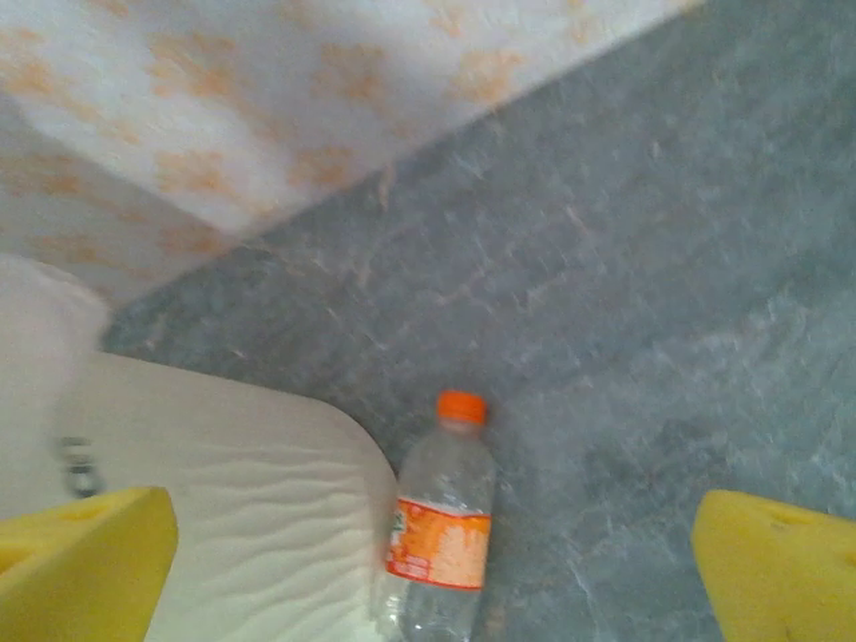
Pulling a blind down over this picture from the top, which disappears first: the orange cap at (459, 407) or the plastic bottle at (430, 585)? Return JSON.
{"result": "the orange cap"}
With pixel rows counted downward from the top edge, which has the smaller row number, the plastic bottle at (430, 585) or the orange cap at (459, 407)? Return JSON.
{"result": "the orange cap"}
